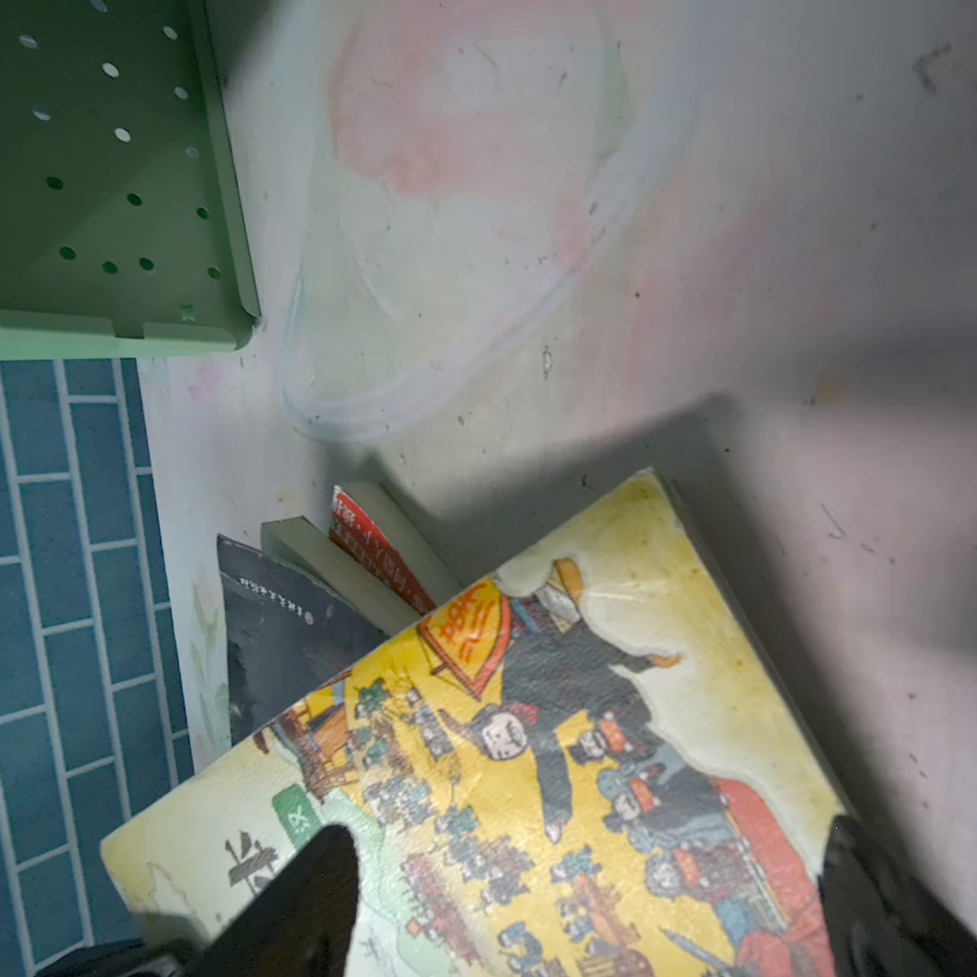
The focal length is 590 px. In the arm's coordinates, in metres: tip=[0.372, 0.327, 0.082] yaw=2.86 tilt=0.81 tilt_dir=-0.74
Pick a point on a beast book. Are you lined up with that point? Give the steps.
Beast book: at (568, 771)
Going straight down, the gripper lands at: (716, 742)
Offset right in the image ≈ -0.035 m
Offset up in the image ≈ -0.016 m
Image right, in the arm's axes = (cos(yaw), sin(yaw)) = (cos(2.86), sin(2.86)) = (-0.961, 0.278)
Image up, in the arm's axes = (-sin(yaw), cos(yaw)) = (-0.278, -0.961)
Move = offset right * image right + offset up * image up = -0.035 * (-0.961, 0.278) + (-0.016) * (-0.278, -0.961) = (0.038, 0.006) m
Goal = tip + move = (0.372, 0.327) + (0.038, 0.006) = (0.410, 0.333) m
Length of the move = sqrt(0.038^2 + 0.006^2) = 0.038 m
Lined up (within 0.02 m)? 0.038 >= 0.02, so no
